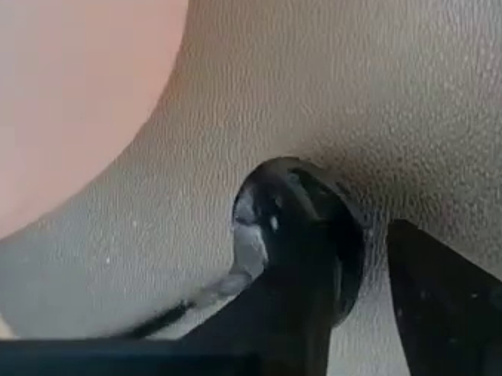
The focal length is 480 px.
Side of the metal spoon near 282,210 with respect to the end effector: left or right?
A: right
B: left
B
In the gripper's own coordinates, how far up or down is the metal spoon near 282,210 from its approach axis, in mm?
Up 6 millimetres.
